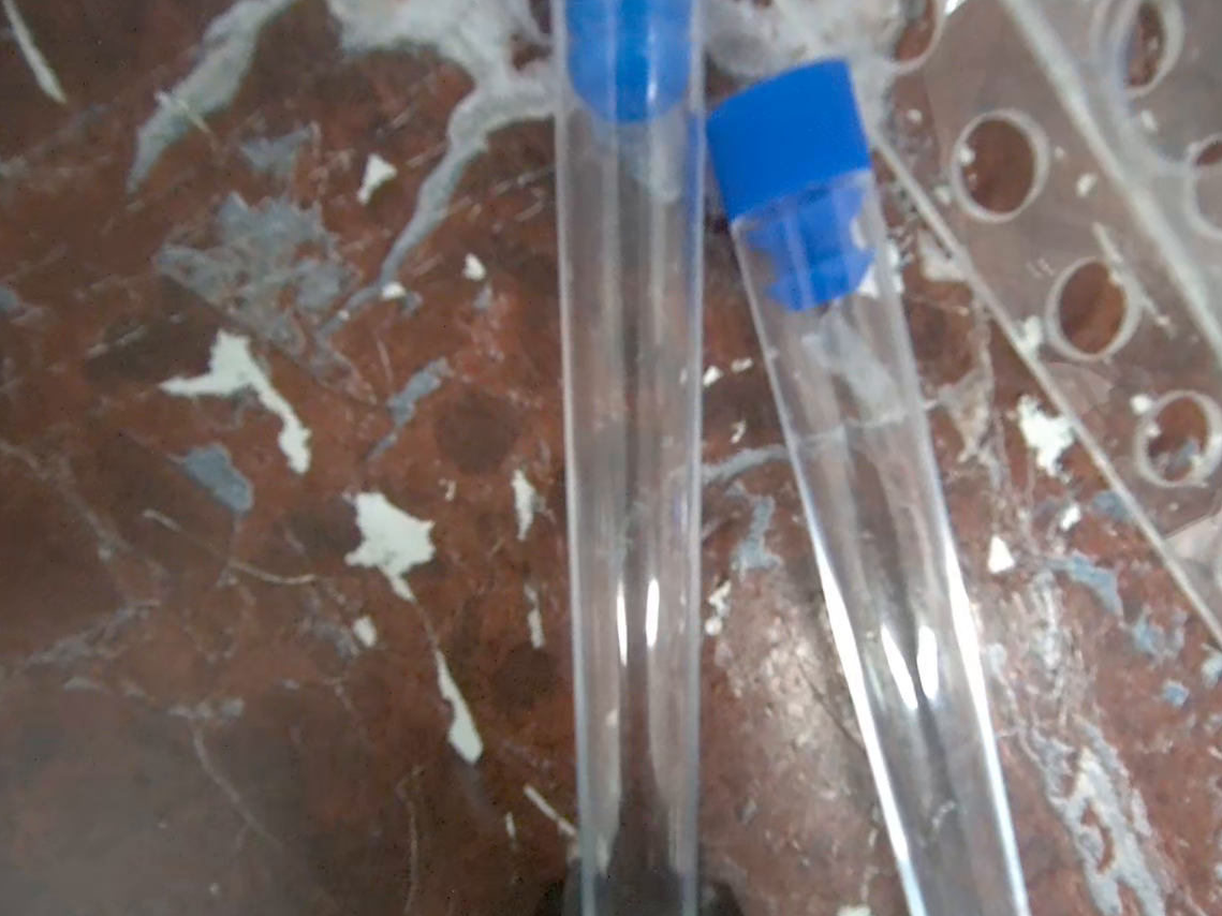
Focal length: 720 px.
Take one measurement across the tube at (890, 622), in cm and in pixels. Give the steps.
True size ≈ 1.8 cm
Endpoints: (833, 637), (967, 604)
Size in the image = sqrt((967 - 833)^2 + (637 - 604)^2) = 138 px
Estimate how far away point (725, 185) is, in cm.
7.5
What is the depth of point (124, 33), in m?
0.076
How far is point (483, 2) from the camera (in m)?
0.078
